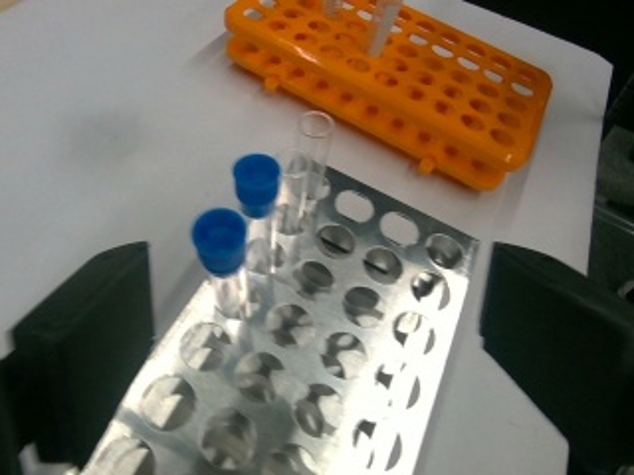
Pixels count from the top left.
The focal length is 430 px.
Input: wondering how long the blue cap located at <256, 173> is
In inches, please. Tell me briefly.
Output: Around 0.8 inches, longest side.
Input: In this image, which is closer: the orange rack or the blue cap located at <256, 173>? Answer in a sentence.
Output: The closer one is the blue cap.
Input: For a two-finger grasp, how wide is the blue cap located at <256, 173>, in inches? Tell me briefly.
Output: About 0.5 inches, judging by the image.
